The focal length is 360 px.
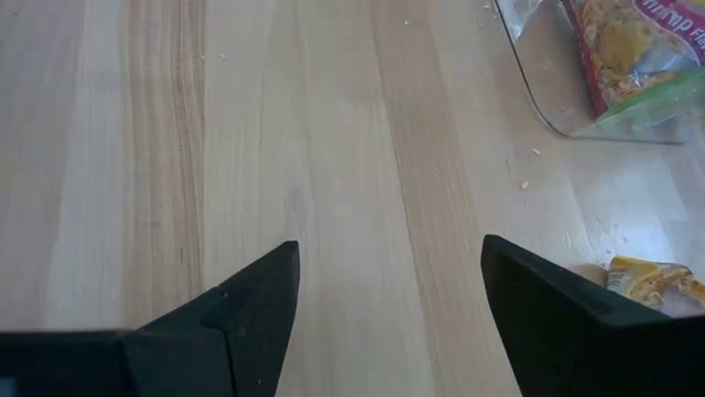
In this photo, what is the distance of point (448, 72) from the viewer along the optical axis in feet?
0.74

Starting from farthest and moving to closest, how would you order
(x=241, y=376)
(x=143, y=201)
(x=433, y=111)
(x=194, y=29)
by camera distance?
(x=433, y=111), (x=194, y=29), (x=143, y=201), (x=241, y=376)

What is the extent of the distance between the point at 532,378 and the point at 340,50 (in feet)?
0.57

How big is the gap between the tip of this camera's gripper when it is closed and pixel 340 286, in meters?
0.04

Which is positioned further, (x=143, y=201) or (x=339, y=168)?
(x=339, y=168)

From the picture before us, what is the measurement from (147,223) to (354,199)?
84mm

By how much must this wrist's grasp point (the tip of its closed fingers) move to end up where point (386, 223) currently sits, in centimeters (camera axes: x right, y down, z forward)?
(0.5, -0.8, 5.8)

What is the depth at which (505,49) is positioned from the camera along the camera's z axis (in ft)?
0.86

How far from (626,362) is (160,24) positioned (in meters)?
0.19

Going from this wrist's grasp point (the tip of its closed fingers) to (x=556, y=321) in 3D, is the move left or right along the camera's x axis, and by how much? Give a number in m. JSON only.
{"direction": "right", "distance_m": 0.032}

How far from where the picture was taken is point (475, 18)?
10.25 inches

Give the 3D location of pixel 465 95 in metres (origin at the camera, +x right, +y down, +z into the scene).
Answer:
(0.071, -0.066, 0.225)

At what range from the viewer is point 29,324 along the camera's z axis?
105 millimetres

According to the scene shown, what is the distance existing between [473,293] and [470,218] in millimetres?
39

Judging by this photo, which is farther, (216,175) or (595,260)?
(595,260)

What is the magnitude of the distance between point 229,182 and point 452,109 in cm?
13.9

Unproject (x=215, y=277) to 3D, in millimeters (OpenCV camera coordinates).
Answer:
(-49, 28, 130)

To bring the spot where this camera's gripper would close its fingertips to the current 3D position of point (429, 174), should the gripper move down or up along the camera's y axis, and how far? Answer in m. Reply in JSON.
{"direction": "up", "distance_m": 0.032}

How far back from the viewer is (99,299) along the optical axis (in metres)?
0.11

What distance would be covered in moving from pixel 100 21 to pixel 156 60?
0.085 ft

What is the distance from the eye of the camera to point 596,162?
0.856ft

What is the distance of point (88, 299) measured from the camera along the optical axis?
0.369ft

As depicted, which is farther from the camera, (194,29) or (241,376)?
(194,29)

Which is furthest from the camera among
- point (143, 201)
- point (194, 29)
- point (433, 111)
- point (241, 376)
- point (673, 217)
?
point (673, 217)

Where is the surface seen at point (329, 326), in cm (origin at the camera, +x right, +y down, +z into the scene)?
(-0.9, 5.0, 14.0)

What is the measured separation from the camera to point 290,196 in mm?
153

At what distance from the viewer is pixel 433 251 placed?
173 mm
